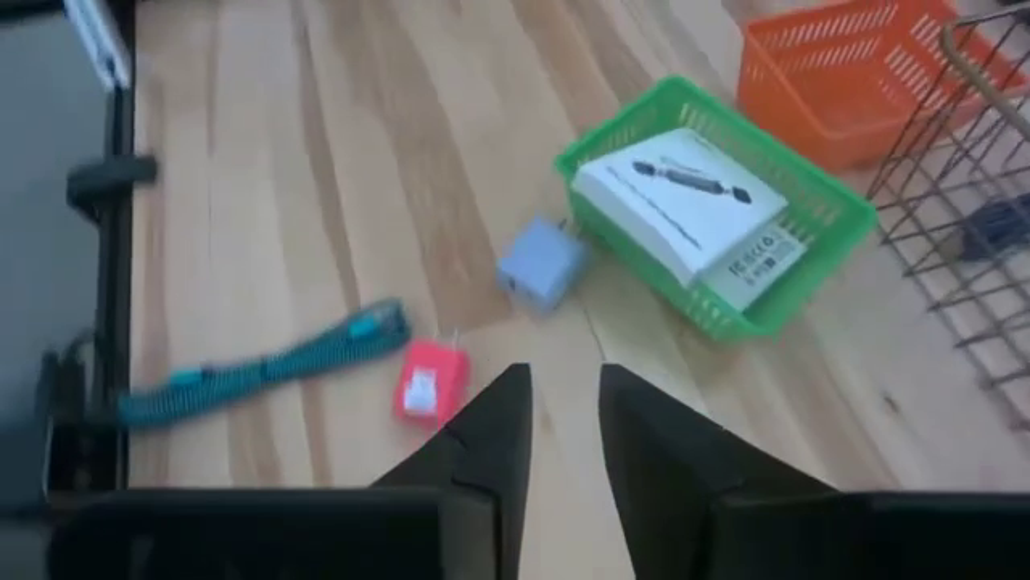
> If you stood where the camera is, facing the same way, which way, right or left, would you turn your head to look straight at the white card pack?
Right
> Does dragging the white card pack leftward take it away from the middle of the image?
No
